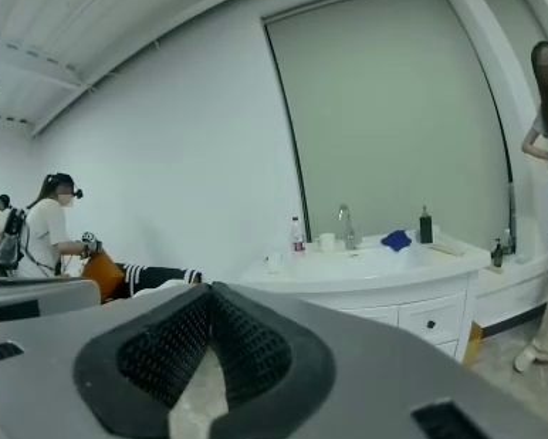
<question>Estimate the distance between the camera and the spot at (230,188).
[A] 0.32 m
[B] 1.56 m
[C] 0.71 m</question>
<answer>B</answer>
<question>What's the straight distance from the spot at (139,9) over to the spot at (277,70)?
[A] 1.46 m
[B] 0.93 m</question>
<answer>A</answer>
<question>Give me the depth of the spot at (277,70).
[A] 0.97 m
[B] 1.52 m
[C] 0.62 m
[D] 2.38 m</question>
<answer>B</answer>
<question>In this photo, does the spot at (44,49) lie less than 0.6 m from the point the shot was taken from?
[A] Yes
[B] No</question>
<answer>B</answer>
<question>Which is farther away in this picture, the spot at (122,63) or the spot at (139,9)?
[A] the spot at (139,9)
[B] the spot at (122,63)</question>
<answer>B</answer>
